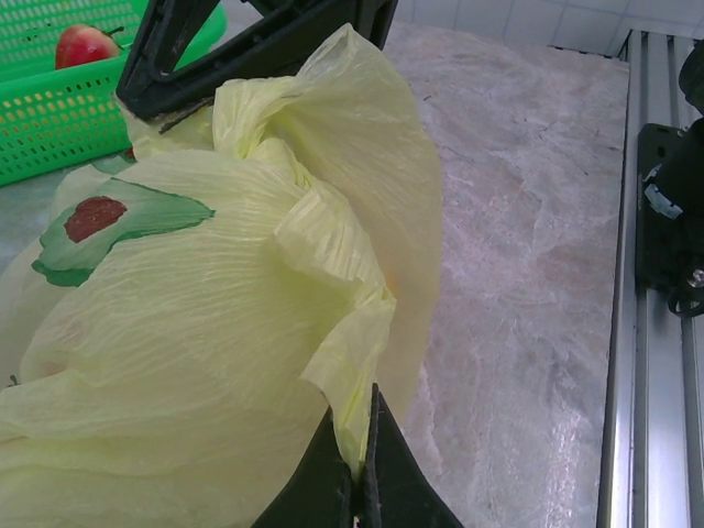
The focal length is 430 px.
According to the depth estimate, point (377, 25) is 17.2 centimeters from the camera.
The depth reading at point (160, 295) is 10.3 centimeters.
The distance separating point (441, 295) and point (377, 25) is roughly 19.1 centimeters.
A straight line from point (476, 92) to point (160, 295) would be 44.9 centimeters long.
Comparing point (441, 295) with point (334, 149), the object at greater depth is point (441, 295).
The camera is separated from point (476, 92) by 46.4 centimeters.
